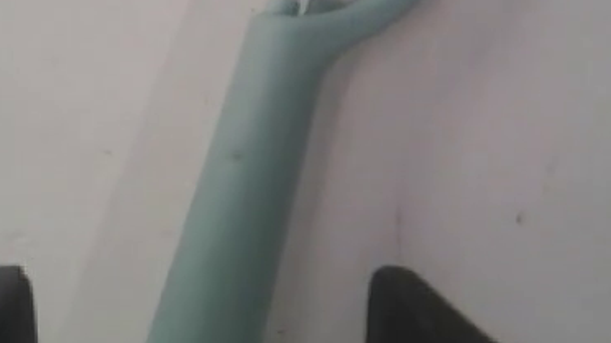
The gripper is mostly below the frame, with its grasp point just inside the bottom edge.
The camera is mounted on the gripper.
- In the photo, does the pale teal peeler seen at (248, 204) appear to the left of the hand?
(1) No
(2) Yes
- (1)
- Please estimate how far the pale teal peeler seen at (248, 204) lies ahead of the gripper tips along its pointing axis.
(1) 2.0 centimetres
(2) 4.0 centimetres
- (2)
